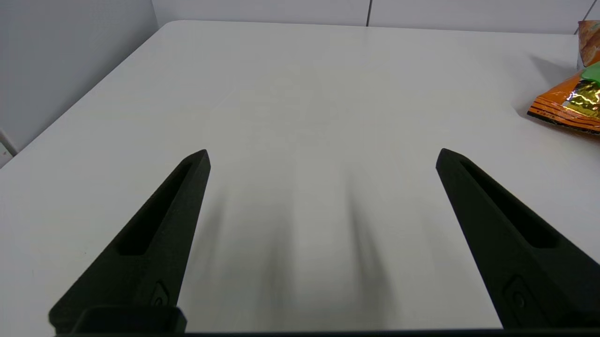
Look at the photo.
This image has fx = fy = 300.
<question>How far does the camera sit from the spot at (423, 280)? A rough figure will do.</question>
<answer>19 cm</answer>
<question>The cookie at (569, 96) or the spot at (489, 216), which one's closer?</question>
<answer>The spot at (489, 216)</answer>
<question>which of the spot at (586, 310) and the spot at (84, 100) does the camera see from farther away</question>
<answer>The spot at (84, 100)</answer>
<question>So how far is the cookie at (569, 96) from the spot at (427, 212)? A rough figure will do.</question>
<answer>23 cm</answer>
